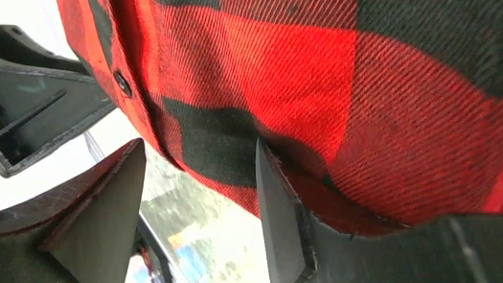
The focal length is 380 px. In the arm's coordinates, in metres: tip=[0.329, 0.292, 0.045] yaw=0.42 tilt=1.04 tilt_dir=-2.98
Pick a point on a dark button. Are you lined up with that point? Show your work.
Dark button: pixel (121, 80)
Spot straight below the gripper: (211, 143)
Error right in the image ~ -0.045 m
Error up in the image ~ 0.011 m
Image right, in the arm's axes = (cos(yaw), sin(yaw)) = (cos(0.42), sin(0.42)) = (0.913, 0.408)
Image up, in the arm's axes = (-sin(yaw), cos(yaw)) = (-0.408, 0.913)
Move = error right * image right + error up * image up = -0.045 * (0.913, 0.408) + 0.011 * (-0.408, 0.913) = (-0.046, -0.008) m
Target = tip + move = (0.329, 0.292) + (-0.046, -0.008) = (0.283, 0.284) m
Length of the move = sqrt((-0.046)**2 + (-0.008)**2) = 0.047 m
Lined up (within 0.02 m)? 0.047 >= 0.02, so no
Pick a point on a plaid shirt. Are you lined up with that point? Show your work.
Plaid shirt: pixel (323, 14)
Spot straight below the gripper: (211, 143)
Error right in the image ~ 0.043 m
Error up in the image ~ 0.071 m
Image right, in the arm's axes = (cos(yaw), sin(yaw)) = (cos(0.42), sin(0.42)) = (0.913, 0.408)
Image up, in the arm's axes = (-sin(yaw), cos(yaw)) = (-0.408, 0.913)
Move = error right * image right + error up * image up = 0.043 * (0.913, 0.408) + 0.071 * (-0.408, 0.913) = (0.010, 0.082) m
Target = tip + move = (0.329, 0.292) + (0.010, 0.082) = (0.339, 0.374) m
Length of the move = sqrt(0.010**2 + 0.082**2) = 0.083 m
Lined up (within 0.02 m)? 0.083 >= 0.02, so no
